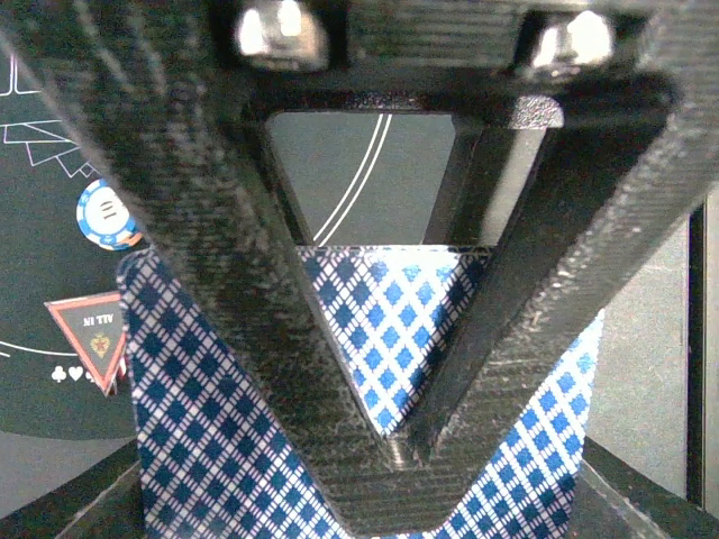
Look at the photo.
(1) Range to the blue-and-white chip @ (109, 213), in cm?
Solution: Maybe 26 centimetres.
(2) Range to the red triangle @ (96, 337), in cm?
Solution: Maybe 25 centimetres.
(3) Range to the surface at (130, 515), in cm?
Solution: Maybe 7 centimetres.
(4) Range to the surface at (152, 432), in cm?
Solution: Maybe 6 centimetres.
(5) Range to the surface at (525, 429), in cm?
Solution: Maybe 7 centimetres.
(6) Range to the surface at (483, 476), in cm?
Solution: Maybe 7 centimetres.
